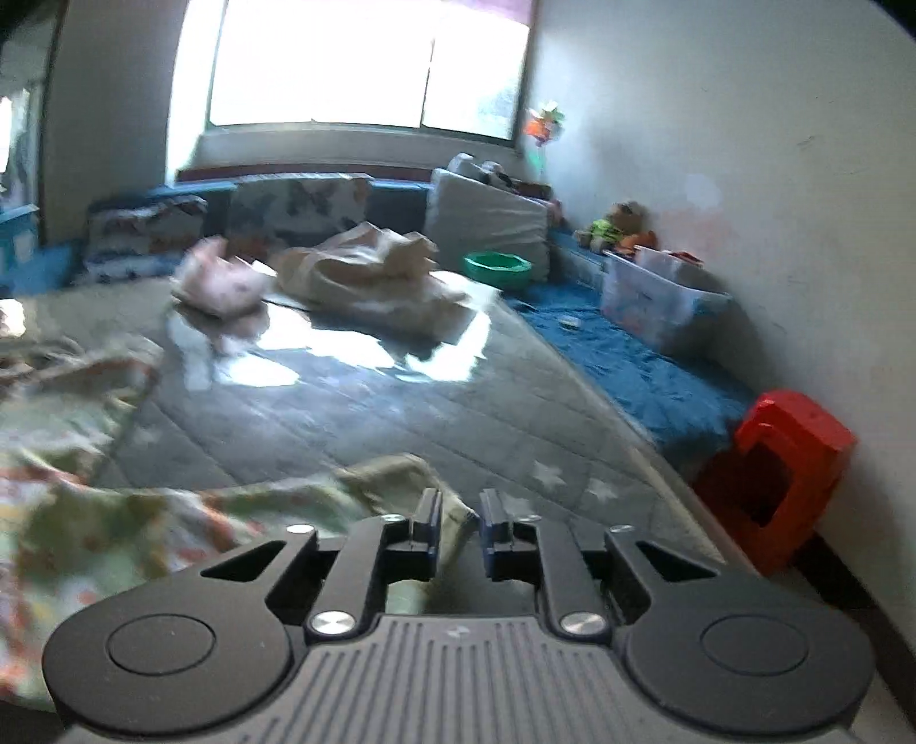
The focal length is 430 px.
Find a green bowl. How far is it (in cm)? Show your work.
Location: (507, 272)
Opposite edges: (464, 266), (530, 275)
Size in pixels = √((530 - 464)² + (275 - 266)²) = 67 px
Actual size ≈ 26.9 cm
Depth = focal length · actual size / size in pixels = 430 · 26.9 / 67 = 172.6 cm
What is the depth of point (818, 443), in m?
0.750
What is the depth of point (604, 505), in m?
0.263
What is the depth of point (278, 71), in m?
1.980
